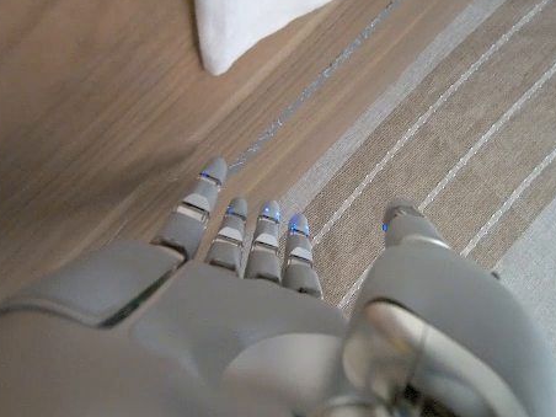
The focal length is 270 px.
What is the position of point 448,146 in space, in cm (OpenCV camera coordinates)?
(32.7, -10.9, 49.9)

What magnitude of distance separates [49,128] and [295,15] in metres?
0.141

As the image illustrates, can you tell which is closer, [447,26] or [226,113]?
[226,113]

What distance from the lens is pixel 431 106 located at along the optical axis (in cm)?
51.5

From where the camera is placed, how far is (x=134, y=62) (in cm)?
12.4

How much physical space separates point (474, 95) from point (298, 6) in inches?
20.17

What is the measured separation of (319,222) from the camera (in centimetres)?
51.0

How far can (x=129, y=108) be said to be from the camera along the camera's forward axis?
13.9cm

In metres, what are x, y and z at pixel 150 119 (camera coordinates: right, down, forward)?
(-0.067, -0.043, 0.154)

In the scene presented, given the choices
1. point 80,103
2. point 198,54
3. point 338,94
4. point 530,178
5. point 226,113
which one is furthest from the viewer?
point 530,178

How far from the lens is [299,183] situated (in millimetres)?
524

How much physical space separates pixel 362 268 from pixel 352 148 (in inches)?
8.39

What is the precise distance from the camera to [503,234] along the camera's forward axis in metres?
0.464

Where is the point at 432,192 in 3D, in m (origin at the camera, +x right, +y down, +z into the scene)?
(0.292, -0.027, 0.491)

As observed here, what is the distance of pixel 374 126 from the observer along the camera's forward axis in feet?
1.714

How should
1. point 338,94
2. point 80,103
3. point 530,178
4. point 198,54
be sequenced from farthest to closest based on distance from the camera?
point 530,178 > point 338,94 > point 198,54 > point 80,103

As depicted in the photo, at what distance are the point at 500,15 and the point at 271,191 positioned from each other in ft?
1.900

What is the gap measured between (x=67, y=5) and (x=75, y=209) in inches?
3.90

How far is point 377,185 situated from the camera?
50.6 centimetres

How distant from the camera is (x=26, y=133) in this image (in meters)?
0.114

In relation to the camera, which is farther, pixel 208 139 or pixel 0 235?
pixel 208 139

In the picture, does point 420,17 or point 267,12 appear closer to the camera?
point 267,12

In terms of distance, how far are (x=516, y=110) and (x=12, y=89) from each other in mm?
687
